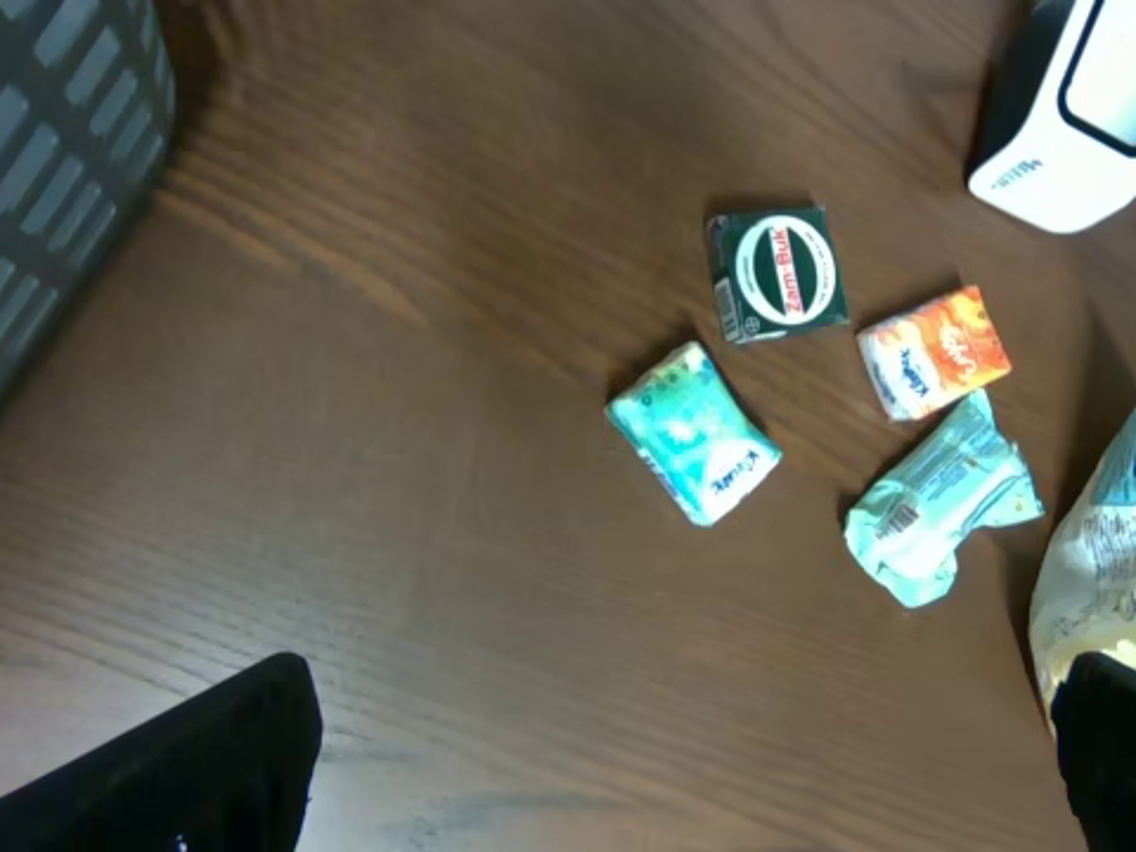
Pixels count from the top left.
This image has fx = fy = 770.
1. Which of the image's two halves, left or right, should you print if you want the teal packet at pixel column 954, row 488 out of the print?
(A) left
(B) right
A
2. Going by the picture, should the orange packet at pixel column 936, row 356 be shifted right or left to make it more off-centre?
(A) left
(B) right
B
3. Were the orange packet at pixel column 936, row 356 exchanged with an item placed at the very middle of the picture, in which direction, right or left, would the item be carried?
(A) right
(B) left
A
